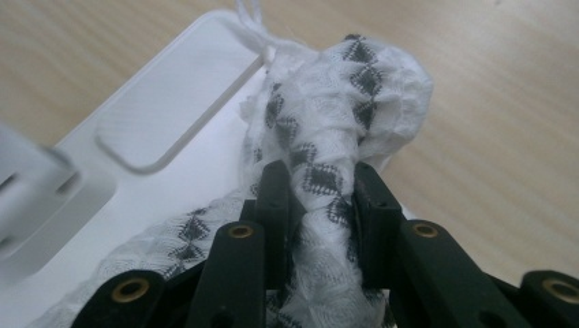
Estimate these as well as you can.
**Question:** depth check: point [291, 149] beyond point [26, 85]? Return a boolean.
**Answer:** false

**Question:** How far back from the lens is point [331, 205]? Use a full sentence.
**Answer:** From the viewpoint of this photo, point [331, 205] is 8 cm away.

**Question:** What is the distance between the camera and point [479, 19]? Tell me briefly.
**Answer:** The camera sees point [479, 19] at a depth of 19 cm.

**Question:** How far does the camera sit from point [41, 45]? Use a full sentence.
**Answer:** The distance between the camera and point [41, 45] comes out to 18 cm.

